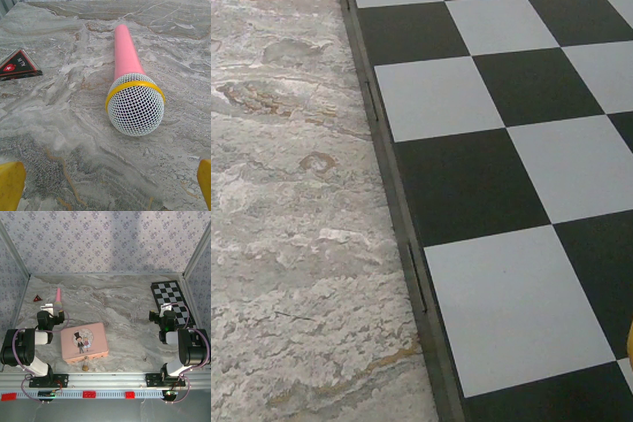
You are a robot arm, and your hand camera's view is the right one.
Measure the sideways offset of the chessboard at (542, 116) from the jaws. (in inches) Answer in JSON. Use signs: + is left.
Answer:
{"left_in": -1.9}
Q: Based on the wrist camera image, which vertical direction must the end effector shift to point directly at the chessboard at (542, 116)? Answer in JSON.
Answer:
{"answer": "up"}
How far does the TCP still need to travel forward to reach the level of the chessboard at (542, 116) in inches? Answer in JSON.
Answer:
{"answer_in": 3.3}
